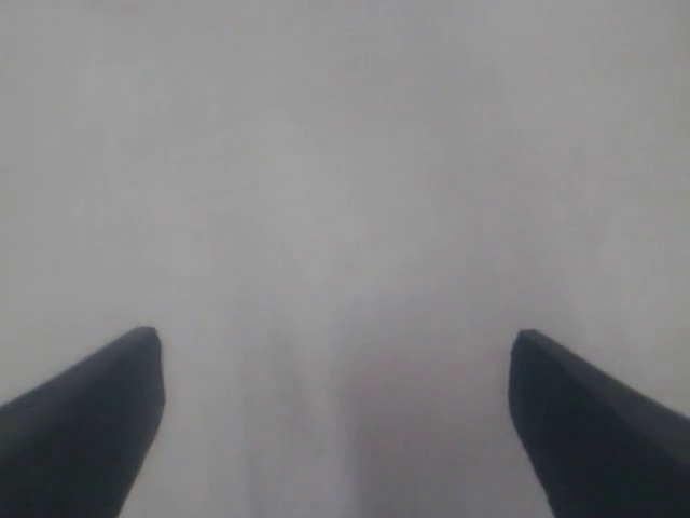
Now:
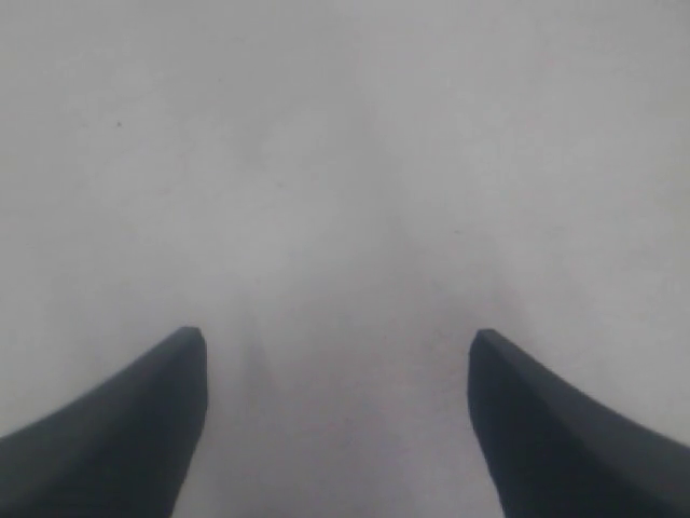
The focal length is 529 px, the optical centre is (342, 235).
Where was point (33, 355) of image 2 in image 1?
[187, 397]
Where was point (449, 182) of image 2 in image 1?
[525, 318]
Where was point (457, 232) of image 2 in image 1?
hidden
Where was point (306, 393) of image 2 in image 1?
[384, 470]
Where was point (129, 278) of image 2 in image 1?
[264, 351]
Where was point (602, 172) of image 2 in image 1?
[661, 331]
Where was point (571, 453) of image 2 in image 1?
on the gripper
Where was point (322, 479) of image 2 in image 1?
out of view
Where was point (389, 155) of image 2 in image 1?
[478, 287]
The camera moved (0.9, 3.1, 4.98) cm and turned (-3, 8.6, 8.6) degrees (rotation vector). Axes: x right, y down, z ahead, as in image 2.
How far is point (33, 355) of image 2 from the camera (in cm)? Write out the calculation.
In image 1: (187, 397)
Lens distortion: small
Corrected for the turn = (187, 397) rotated by (3, -8.6, -8.6) degrees = (125, 403)
Parallax in x = 125 − 33 = 92 px
Pixels from centre = 125 − 342 = -217 px
Depth = (focal length × move right − pixels from centre × move ahead) / parallax = (529 × 0.9 − (-217) × 4.98) / 92 = (476.1 − (-1080.66)) / 92 = 1556.76 / 92 = 16.9 cm
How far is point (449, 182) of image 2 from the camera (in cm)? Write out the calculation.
In image 1: (525, 318)
Lens distortion: small
Corrected for the turn = (525, 318) rotated by (3, -8.6, -8.6) degrees = (447, 266)
Parallax in y = 266 − 182 = 84 px
Pixels from centre = 266 − 235 = 31 px
Depth = (focal length × move down − pixels from centre × move ahead) / parallax = (529 × 3.1 − 31 × 4.98) / 84 = (1639.9 − 154.38) / 84 = 1485.52 / 84 = 17.7 cm
